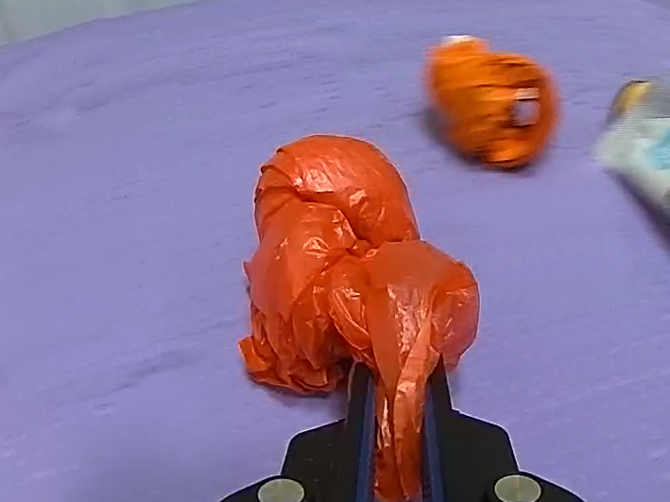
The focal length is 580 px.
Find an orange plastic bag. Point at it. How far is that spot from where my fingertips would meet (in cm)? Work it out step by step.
Where the fingertips would meet: pixel (396, 389), depth ≈ 13.1 cm
Orange plastic bag: pixel (495, 102), depth ≈ 20.4 cm
Ahead = object depth - fingertip depth = 20.4 - 13.1 = 7.3 cm
Right of the fingertips ≈ 3.6 cm
Down from the fingertips ≈ -8.4 cm
Distance = sqrt(ahead^2 + right^2 + down^2) = sqrt(7.3^2 + 3.6^2 + (-8.4)^2) = 11.7 cm
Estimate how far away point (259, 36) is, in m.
0.31
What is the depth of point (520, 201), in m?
0.21
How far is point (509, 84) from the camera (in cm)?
20.3
